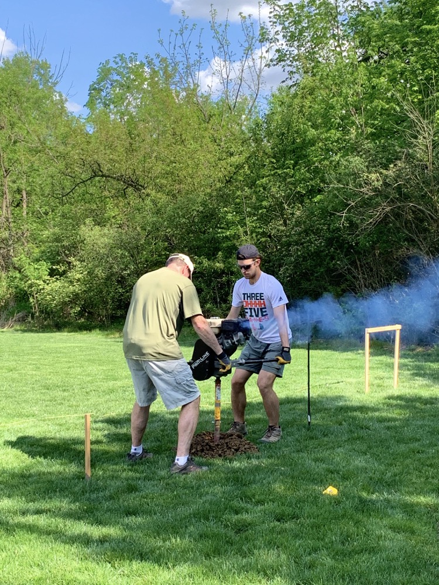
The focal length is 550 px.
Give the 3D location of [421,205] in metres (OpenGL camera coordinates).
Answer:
(5.31, 2.28, -14.46)

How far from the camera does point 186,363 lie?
15.9 feet

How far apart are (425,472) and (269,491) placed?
1.39 meters

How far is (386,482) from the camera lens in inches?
172

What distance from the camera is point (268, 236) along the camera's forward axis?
64.6 feet

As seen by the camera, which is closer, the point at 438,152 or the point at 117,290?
the point at 438,152

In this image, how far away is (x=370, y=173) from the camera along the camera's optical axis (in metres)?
15.3

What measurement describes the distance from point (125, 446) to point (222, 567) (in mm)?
2790

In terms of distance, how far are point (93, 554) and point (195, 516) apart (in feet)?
2.62

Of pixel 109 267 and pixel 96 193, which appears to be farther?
pixel 96 193

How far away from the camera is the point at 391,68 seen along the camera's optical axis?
61.4ft

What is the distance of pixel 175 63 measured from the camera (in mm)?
31891

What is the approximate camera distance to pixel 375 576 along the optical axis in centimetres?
294

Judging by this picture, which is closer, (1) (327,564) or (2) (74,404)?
(1) (327,564)

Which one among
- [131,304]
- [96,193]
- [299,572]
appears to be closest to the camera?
[299,572]

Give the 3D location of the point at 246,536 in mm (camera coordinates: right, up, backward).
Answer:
(170, -1523, -3432)

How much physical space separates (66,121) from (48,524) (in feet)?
106

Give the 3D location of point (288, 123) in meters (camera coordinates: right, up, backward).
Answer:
(2.52, 6.22, -20.20)

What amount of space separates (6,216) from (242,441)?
3098 cm

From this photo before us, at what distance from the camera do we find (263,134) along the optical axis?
20844 mm

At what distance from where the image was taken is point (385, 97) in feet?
60.4

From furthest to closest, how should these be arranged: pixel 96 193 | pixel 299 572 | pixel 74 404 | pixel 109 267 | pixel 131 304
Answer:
pixel 96 193 > pixel 109 267 > pixel 74 404 > pixel 131 304 > pixel 299 572

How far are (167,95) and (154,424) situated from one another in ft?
90.1
